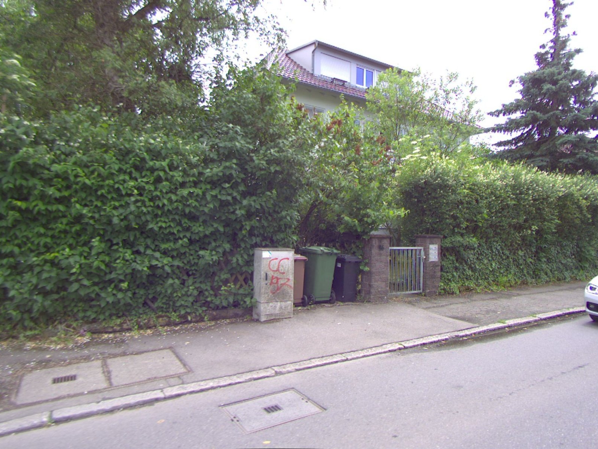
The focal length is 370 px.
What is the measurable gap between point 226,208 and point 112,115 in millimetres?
2013

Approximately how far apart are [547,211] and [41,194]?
42.1 ft

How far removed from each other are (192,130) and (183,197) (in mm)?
1255

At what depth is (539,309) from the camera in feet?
24.6

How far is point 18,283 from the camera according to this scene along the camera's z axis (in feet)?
14.7

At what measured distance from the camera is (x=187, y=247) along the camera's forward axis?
18.2 feet

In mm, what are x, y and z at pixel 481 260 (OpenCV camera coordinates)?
(4748, 911, 9850)

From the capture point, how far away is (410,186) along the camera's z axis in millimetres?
9102

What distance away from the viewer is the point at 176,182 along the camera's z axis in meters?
5.40

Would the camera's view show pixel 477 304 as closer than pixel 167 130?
No

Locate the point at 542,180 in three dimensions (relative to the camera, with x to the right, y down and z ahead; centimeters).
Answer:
(695, -121, 1091)

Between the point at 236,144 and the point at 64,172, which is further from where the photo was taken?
the point at 236,144

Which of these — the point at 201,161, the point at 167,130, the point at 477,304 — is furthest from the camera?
the point at 477,304

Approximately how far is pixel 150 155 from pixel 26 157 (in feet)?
4.98

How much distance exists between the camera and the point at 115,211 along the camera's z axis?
16.1 feet

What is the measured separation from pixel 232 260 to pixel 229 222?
60 centimetres

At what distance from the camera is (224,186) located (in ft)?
18.6

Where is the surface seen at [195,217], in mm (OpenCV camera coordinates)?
(-1591, -100, 5580)

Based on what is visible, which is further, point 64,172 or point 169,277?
point 169,277

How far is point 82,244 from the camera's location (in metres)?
4.76

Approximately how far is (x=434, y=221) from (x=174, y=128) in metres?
6.23

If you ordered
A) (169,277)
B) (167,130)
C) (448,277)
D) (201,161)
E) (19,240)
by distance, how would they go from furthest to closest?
(448,277) → (167,130) → (201,161) → (169,277) → (19,240)

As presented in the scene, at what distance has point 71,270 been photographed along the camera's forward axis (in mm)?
4726
